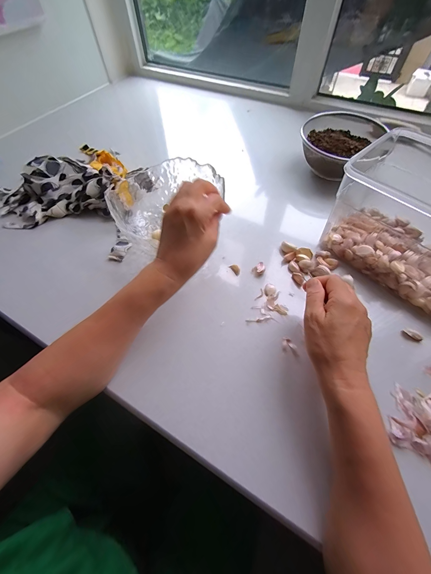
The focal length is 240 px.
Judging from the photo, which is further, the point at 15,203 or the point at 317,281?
the point at 15,203

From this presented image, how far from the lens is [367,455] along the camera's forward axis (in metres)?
0.211

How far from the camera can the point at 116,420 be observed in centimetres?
44.1

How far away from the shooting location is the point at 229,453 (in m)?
0.274

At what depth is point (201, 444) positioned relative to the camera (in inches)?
10.90

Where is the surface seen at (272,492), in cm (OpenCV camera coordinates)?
(6.1, 22.1, 25.6)

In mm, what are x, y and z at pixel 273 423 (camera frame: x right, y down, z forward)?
(71, 167, 291)

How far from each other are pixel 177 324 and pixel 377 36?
1.523 metres

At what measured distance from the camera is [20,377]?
267mm

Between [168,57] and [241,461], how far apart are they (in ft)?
5.513

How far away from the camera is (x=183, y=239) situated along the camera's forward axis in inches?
11.22

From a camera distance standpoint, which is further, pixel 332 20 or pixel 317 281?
pixel 332 20

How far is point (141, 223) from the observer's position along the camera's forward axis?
0.454 meters

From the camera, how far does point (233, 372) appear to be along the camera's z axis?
321 millimetres

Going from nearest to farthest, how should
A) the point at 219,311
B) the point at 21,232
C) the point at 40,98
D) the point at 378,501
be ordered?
the point at 378,501
the point at 219,311
the point at 21,232
the point at 40,98

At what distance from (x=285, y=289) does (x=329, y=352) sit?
15.2cm

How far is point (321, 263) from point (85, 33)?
38.29 inches

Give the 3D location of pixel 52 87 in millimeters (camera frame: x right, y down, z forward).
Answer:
(-486, -596, 712)

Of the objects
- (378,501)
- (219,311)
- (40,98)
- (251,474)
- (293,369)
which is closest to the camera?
(378,501)

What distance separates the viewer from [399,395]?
11.86 inches

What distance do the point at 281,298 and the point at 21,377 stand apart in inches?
13.81

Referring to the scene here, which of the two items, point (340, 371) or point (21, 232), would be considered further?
point (21, 232)

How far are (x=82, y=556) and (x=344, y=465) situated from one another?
304 mm
